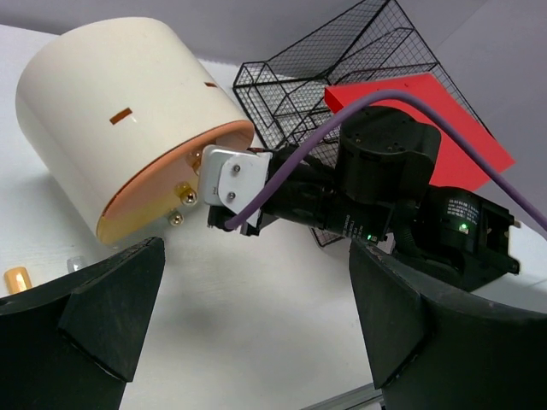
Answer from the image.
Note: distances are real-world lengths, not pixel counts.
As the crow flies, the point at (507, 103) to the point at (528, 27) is 15.5 centimeters.
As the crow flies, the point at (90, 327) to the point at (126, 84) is 30.2 centimeters.
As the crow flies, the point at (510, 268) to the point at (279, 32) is 66.3 centimeters.
